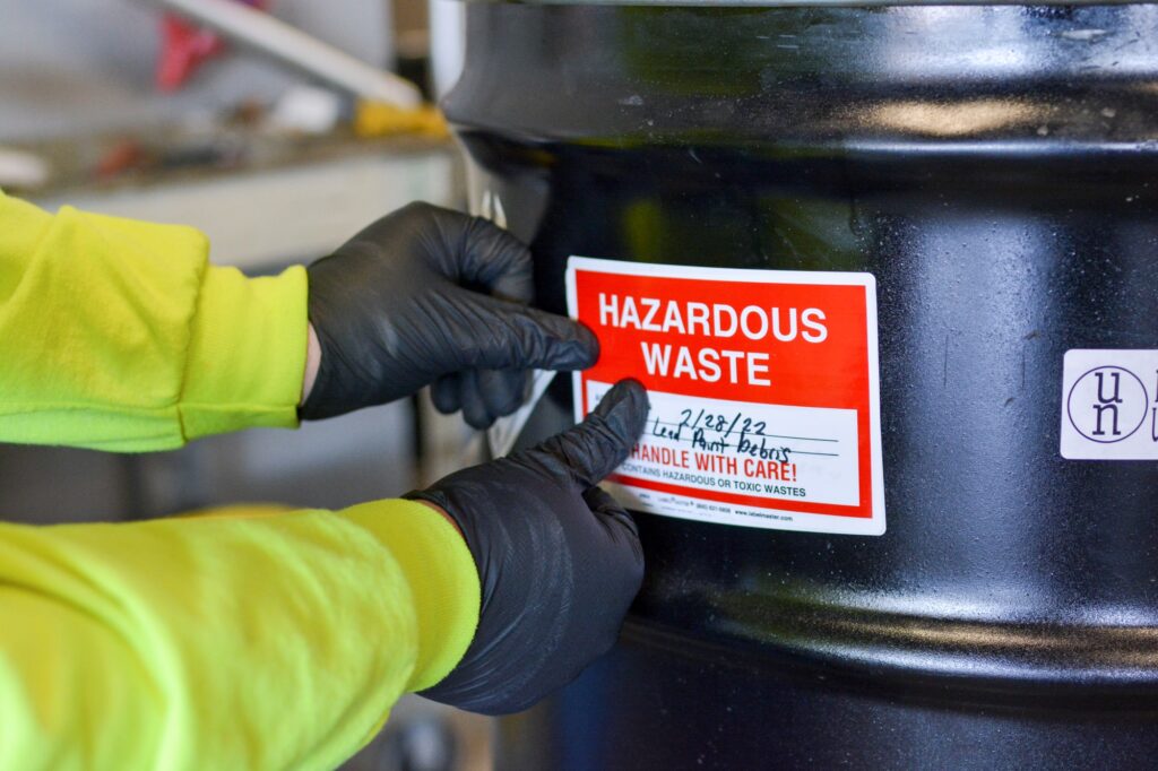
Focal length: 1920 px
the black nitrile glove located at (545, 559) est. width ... 11.0 centimetres.
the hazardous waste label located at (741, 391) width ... 12.3 centimetres.
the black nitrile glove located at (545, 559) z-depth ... 85.5 centimetres.
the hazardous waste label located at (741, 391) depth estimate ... 81.6 centimetres.
